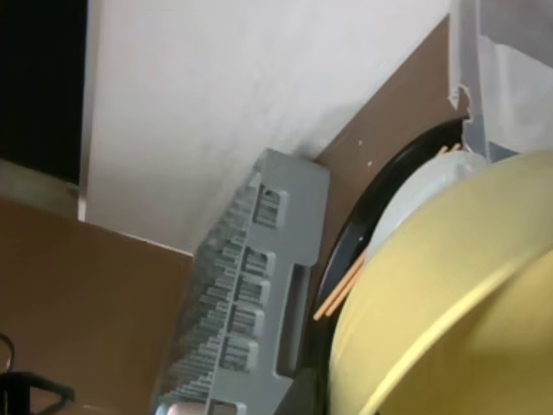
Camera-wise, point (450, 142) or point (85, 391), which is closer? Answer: point (450, 142)
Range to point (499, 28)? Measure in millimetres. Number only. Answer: 241
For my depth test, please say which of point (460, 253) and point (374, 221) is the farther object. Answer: point (374, 221)
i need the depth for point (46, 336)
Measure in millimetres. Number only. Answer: 1032
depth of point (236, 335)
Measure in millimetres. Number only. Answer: 558
